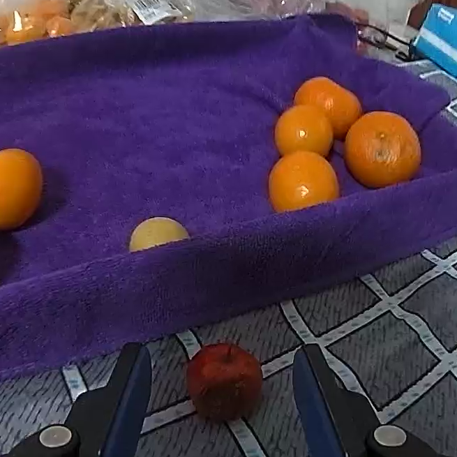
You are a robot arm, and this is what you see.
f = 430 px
farther object (the small red fruit | the purple towel) = purple towel
object width the small red fruit (inches) = 0.9
est. distance the purple towel at (160,97) to the small red fruit at (225,380) (inches) = 7.8
